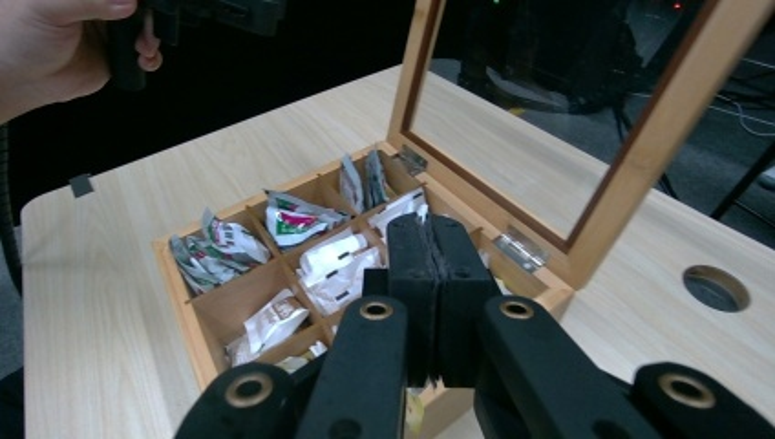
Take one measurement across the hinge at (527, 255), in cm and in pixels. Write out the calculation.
Actual span ≈ 3.6 cm
Opposite edges: (503, 235), (541, 266)
Apparent span = sqrt((541 - 503)^2 + (266 - 235)^2) = 49 px
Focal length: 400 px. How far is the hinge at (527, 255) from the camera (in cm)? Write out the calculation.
Distance from the camera = focal length * actual span / apparent span = 400 * 3.6 / 49 = 29.4 cm
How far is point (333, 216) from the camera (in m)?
0.325
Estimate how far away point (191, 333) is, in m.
0.257
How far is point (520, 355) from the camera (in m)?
0.058
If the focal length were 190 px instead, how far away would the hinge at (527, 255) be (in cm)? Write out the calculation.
Distance from the camera = focal length * actual span / apparent span = 190 * 3.6 / 49 = 14.0 cm
